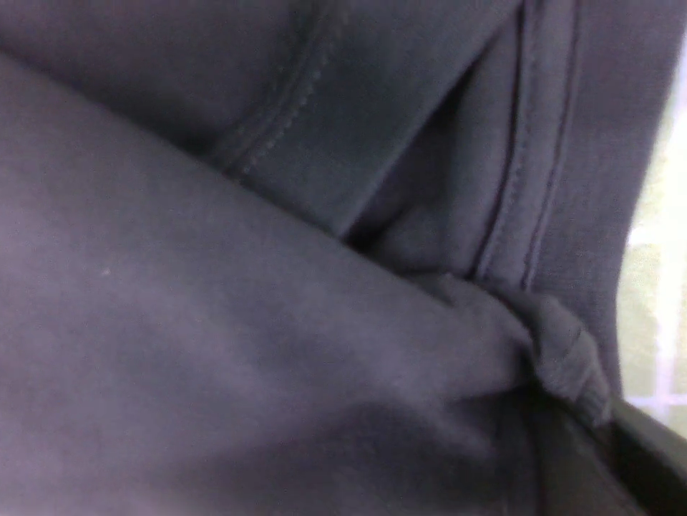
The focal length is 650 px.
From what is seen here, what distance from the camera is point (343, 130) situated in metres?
0.107

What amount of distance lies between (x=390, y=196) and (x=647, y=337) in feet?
0.190

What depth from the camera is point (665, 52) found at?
10.2 cm

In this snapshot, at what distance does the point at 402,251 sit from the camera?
11.4cm

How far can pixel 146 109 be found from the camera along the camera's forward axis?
108 millimetres

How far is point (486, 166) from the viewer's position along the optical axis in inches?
4.25

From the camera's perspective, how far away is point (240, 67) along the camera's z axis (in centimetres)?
10.6

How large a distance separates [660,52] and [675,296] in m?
0.045

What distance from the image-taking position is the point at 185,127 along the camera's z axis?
0.361ft

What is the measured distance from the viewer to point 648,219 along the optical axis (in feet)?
0.379

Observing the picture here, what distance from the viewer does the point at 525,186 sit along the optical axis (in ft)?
0.357

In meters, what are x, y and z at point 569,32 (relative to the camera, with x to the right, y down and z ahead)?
(0.035, -0.034, 0.102)

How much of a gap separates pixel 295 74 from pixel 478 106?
0.098 ft

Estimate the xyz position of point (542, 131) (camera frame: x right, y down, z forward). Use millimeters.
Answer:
(32, -20, 106)

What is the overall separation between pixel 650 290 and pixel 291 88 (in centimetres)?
7.5

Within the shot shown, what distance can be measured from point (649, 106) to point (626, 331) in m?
0.043

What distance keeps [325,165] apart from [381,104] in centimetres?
1.3

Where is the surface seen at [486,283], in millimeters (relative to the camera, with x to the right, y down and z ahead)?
(25, 4, 113)
